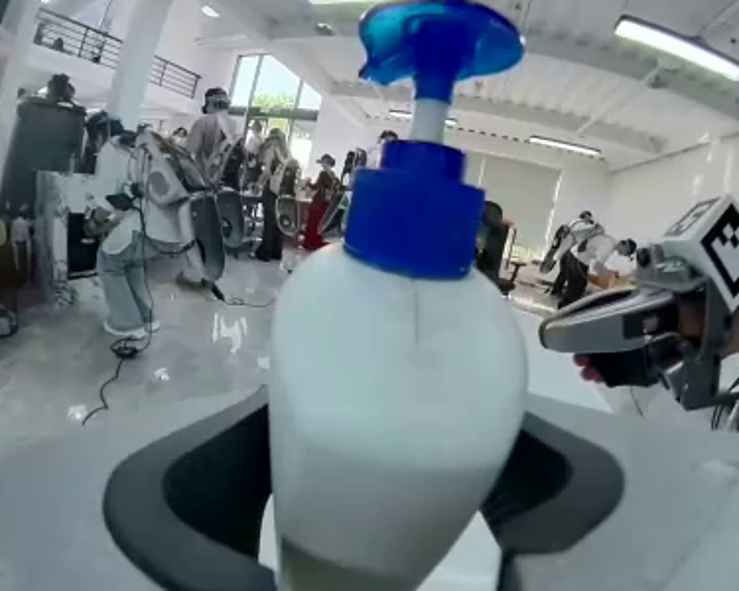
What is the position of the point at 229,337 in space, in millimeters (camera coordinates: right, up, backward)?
(-877, -285, -1807)

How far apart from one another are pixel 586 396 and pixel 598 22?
297.5cm

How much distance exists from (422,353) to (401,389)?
0.012m

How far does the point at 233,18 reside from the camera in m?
2.242

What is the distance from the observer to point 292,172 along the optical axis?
329.1cm

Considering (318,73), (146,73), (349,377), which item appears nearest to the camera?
(349,377)

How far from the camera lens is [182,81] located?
7041 mm

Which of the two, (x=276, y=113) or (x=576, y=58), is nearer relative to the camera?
(x=576, y=58)

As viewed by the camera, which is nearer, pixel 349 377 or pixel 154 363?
pixel 349 377

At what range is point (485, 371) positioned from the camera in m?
0.088

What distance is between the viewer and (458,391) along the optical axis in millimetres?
86

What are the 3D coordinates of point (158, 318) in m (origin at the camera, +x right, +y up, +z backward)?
(-1.384, -0.192, -1.761)

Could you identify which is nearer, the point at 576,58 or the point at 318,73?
the point at 576,58

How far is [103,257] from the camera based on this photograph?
1272 millimetres

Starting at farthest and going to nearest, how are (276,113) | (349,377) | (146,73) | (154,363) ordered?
(276,113)
(146,73)
(154,363)
(349,377)

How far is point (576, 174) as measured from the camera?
5.066 m

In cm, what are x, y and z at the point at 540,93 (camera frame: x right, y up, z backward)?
(241.3, 272.5, -317.3)

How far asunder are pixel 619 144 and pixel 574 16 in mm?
2811

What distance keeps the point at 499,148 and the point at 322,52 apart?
4142mm

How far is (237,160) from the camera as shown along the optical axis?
211.1cm

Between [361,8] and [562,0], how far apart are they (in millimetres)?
1990

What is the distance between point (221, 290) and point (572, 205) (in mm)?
6424

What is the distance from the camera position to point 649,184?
12.019 ft
